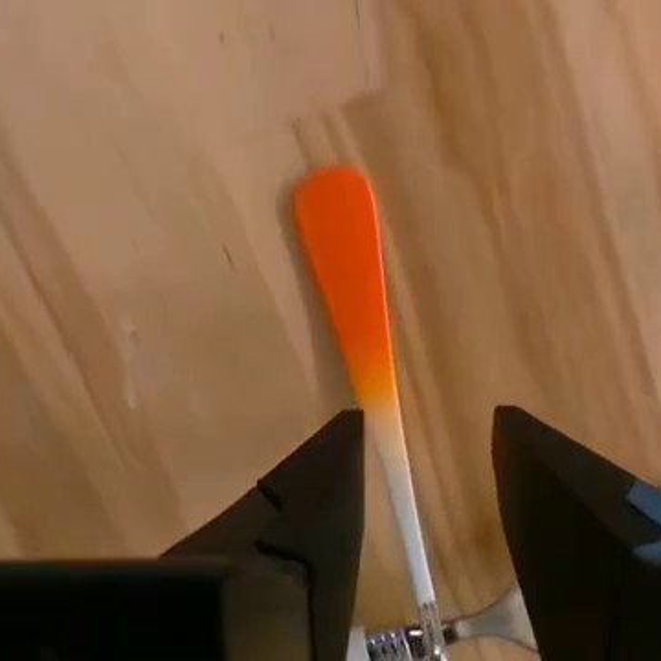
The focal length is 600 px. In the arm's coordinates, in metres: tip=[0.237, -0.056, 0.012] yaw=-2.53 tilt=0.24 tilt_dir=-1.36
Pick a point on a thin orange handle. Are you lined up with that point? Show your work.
Thin orange handle: pixel (362, 322)
Going straight down, the gripper lands at: (411, 397)
Gap right in the picture: about -0.011 m
Gap up in the picture: about 0.016 m
Picture right, in the arm's axes = (cos(yaw), sin(yaw)) = (cos(-2.53), sin(-2.53)) = (-0.819, -0.574)
Picture up, in the arm's axes = (-sin(yaw), cos(yaw)) = (0.574, -0.819)
Move = gap right * picture right + gap up * picture up = -0.011 * (-0.819, -0.574) + 0.016 * (0.574, -0.819) = (0.018, -0.007) m
New position = tip + move = (0.237, -0.056) + (0.018, -0.007) = (0.255, -0.063) m
Length of the move = sqrt(0.018^2 + (-0.007)^2) = 0.019 m
Lined up (within 0.02 m)? 0.019 < 0.02, so yes
